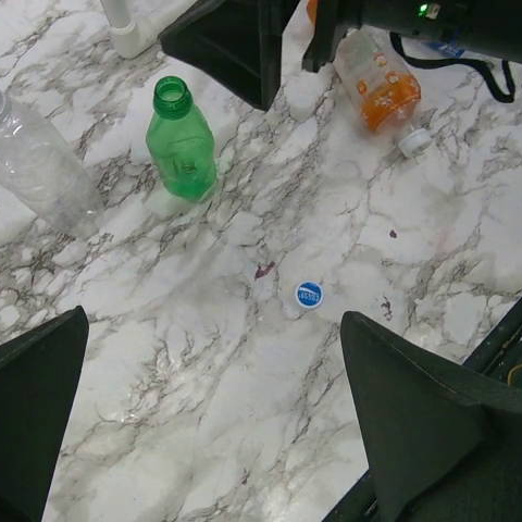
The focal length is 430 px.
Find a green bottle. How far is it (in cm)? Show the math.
Location: (181, 139)
Edge pixels: (149, 152), (209, 127)
Span in the image = √((209 - 149)² + (152 - 127)²) = 65 px
Physical span ≈ 5.8 cm
Distance from the camera = focal length × physical span / span in the image = 430 × 5.8 / 65 = 38.4 cm
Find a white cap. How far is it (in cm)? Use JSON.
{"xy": [414, 139], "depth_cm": 46.0}
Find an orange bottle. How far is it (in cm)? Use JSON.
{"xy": [375, 83], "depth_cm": 45.1}
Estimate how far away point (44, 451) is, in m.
0.115
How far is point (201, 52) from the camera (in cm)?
24.2
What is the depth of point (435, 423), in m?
0.082
